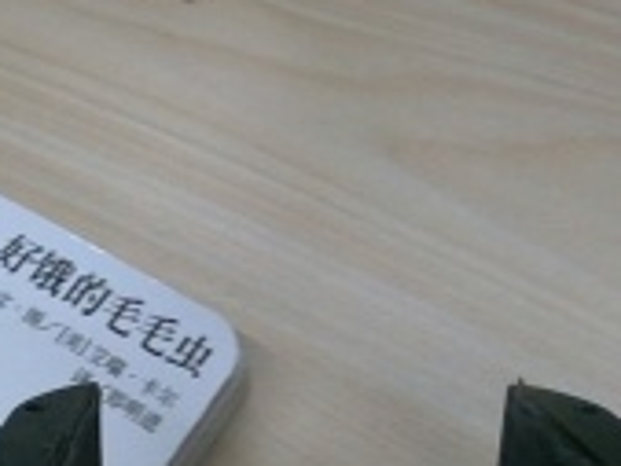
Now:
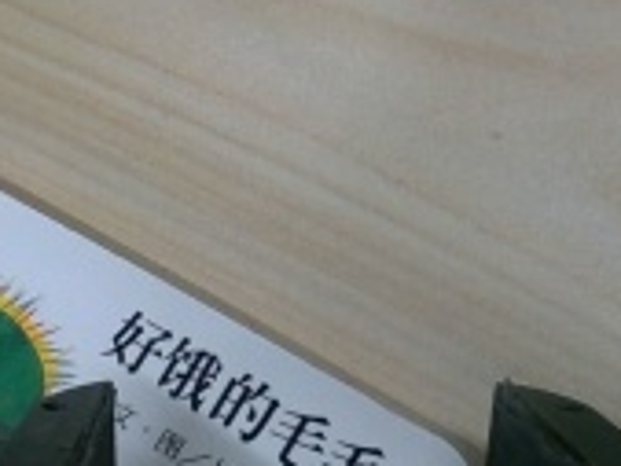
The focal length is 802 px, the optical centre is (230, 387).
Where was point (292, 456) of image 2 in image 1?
[116, 324]
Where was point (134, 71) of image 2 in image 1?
[38, 90]
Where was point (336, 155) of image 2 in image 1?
[166, 145]
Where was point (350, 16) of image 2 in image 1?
[185, 64]
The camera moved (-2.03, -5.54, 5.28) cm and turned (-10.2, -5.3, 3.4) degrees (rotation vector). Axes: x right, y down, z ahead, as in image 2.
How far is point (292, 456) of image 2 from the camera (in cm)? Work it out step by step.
In image 1: (116, 324)
Lens distortion: small
With the camera's turn undone = (116, 324) rotated by (10.2, 5.3, -3.4) degrees = (181, 183)
Parallax in y = 183 − 456 = -273 px
Pixels from centre = 183 − 387 = -204 px
Depth = (focal length × move down − pixels from centre × move ahead) / parallax = (802 × (-5.54) − (-204) × 5.28) / (-273) = (-4443.08 − (-1077.12)) / (-273) = -3365.96 / (-273) = 12.3 cm
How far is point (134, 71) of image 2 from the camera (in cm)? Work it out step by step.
In image 1: (38, 90)
Lens distortion: small
With the camera's turn undone = (38, 90) rotated by (10.2, 5.3, -3.4) degrees = (79, -67)
Parallax in y = -67 − 71 = -138 px
Pixels from centre = -67 − 387 = -454 px
Depth = (focal length × move down − pixels from centre × move ahead) / parallax = (802 × (-5.54) − (-454) × 5.28) / (-138) = (-4443.08 − (-2397.12)) / (-138) = -2045.96 / (-138) = 14.8 cm
